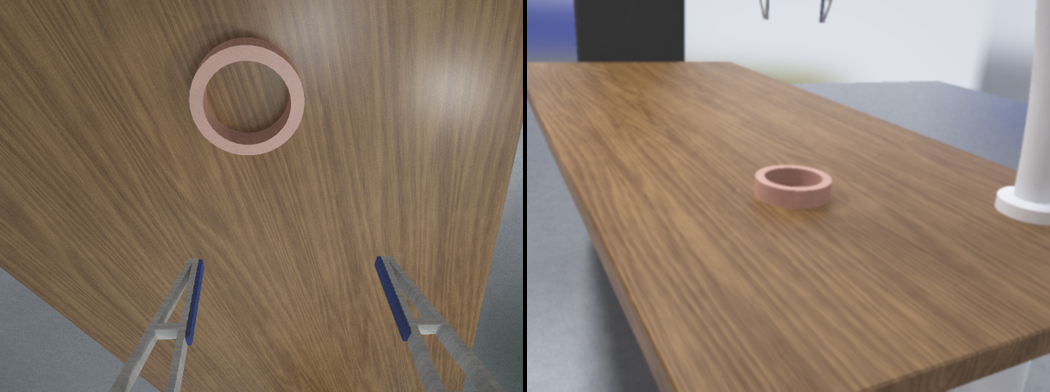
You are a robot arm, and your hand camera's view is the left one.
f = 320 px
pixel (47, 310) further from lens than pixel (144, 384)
No
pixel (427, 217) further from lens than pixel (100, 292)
No
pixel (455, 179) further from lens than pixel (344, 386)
No
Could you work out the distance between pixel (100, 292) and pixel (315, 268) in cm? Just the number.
32.1
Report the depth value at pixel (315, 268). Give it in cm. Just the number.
45.8
